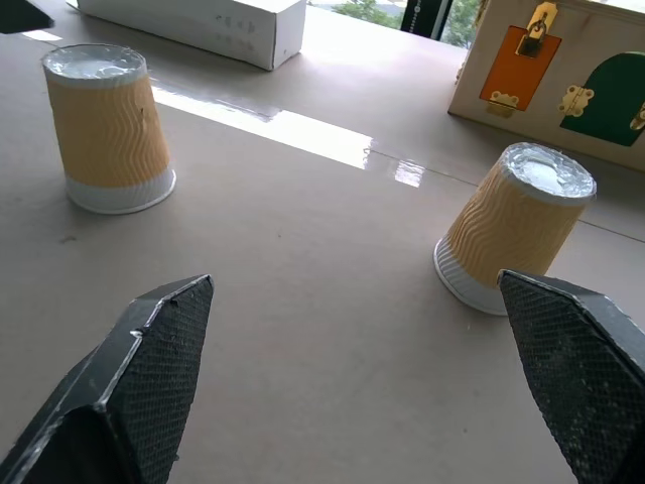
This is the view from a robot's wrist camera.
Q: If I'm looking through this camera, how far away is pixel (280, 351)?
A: Approximately 209 millimetres
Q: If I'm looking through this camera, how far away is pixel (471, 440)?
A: Approximately 188 millimetres
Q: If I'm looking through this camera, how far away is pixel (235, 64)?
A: Approximately 453 millimetres
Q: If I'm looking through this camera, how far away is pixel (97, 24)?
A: Approximately 470 millimetres
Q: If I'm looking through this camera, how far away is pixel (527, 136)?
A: Approximately 432 millimetres
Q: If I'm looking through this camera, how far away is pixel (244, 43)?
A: Approximately 443 millimetres
